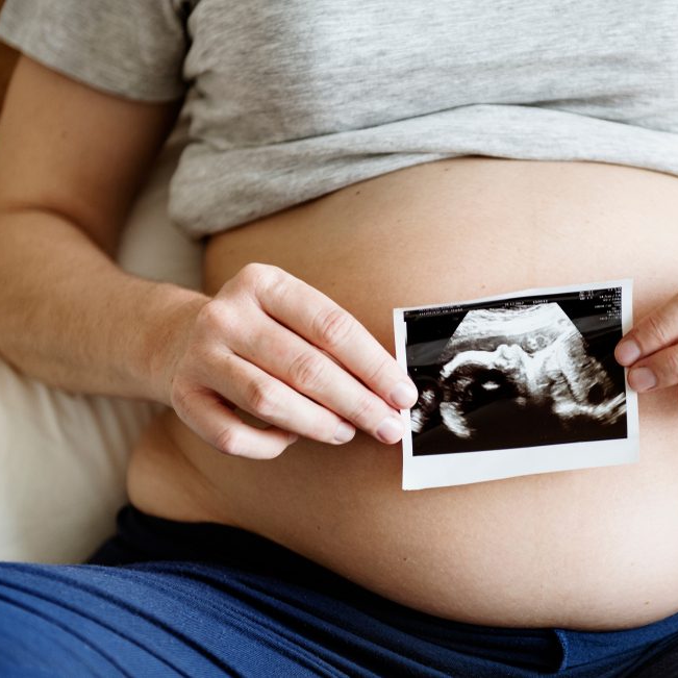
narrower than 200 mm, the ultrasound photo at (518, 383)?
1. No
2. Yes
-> 2.
